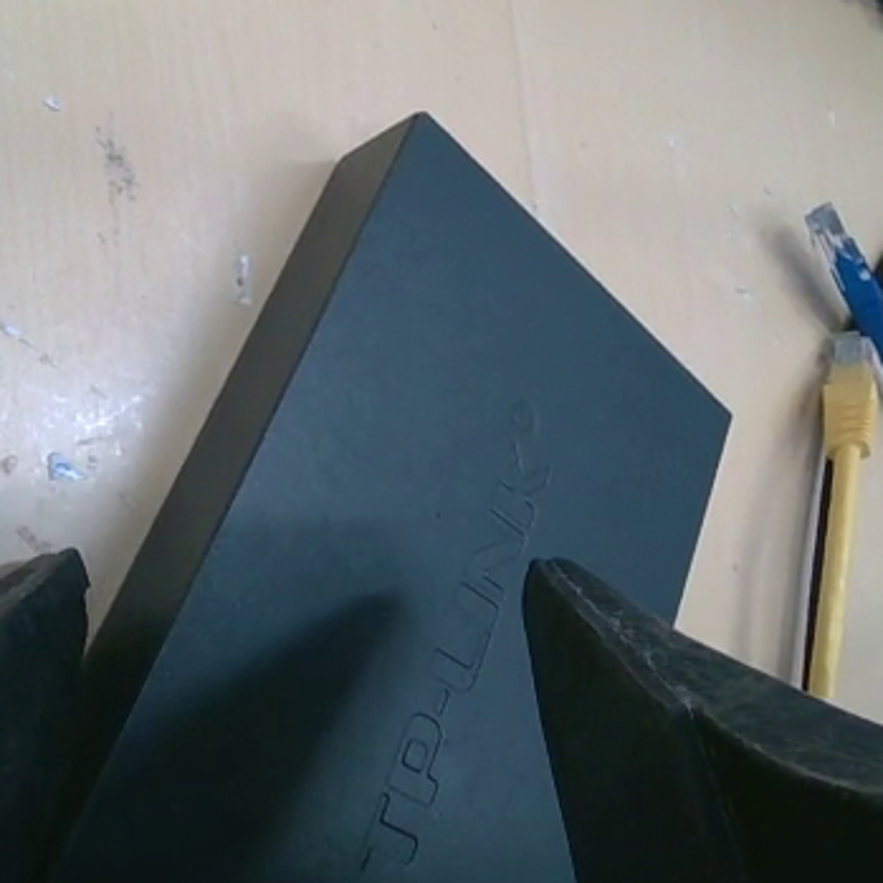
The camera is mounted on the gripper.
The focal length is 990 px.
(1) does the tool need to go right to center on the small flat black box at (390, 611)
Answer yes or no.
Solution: yes
